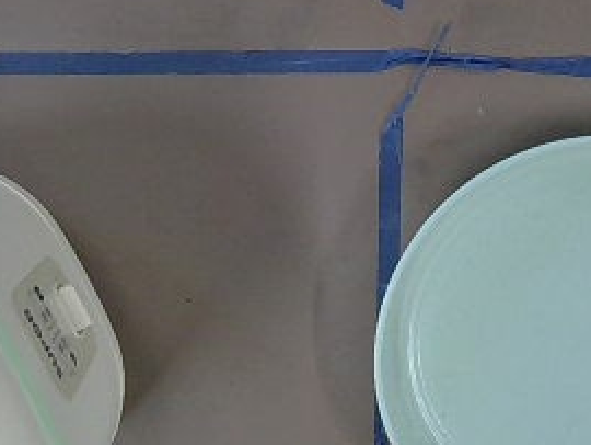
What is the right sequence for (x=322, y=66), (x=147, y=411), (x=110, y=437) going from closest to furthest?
(x=110, y=437)
(x=322, y=66)
(x=147, y=411)

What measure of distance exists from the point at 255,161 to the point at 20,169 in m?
0.106

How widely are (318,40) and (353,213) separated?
0.262 feet

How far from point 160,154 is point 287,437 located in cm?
14.6

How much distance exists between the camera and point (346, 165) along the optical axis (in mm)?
456

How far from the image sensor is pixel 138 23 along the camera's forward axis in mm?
443

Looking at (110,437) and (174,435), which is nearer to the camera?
(110,437)

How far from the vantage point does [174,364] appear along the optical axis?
18.76 inches

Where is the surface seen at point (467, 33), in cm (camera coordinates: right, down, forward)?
(7.6, -8.3, 44.2)

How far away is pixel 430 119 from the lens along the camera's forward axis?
0.451 metres

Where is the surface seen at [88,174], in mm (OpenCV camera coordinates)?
(-93, -22, 458)

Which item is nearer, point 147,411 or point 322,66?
point 322,66

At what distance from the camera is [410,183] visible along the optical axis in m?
0.457

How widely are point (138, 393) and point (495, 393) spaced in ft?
0.543

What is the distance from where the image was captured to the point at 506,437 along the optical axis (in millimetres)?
471

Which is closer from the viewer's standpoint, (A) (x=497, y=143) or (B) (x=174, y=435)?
(A) (x=497, y=143)

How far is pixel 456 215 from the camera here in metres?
0.441

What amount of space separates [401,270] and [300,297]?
5.3 centimetres

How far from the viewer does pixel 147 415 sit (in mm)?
482

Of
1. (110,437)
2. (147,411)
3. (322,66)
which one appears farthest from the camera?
(147,411)

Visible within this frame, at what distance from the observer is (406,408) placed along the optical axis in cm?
45.9

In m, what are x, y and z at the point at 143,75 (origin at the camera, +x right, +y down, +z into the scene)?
(-0.068, -0.065, 0.448)

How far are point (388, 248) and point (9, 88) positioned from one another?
185 mm
